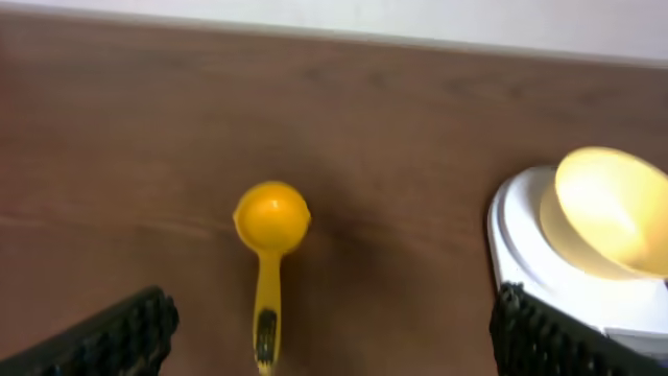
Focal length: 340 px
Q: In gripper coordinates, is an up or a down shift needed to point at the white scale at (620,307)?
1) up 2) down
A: 2
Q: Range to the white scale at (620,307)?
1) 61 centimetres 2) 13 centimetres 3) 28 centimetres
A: 3
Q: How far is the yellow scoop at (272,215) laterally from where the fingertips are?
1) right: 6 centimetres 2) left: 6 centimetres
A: 2
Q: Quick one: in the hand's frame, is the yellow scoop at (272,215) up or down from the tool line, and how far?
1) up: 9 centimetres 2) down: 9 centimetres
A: 2
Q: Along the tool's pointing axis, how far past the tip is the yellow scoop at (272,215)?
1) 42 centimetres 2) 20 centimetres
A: 2
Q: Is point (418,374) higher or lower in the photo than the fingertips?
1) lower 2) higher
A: 1
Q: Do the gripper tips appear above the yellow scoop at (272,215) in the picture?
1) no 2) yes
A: 1
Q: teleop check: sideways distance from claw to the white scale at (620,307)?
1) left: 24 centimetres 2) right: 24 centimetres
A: 2
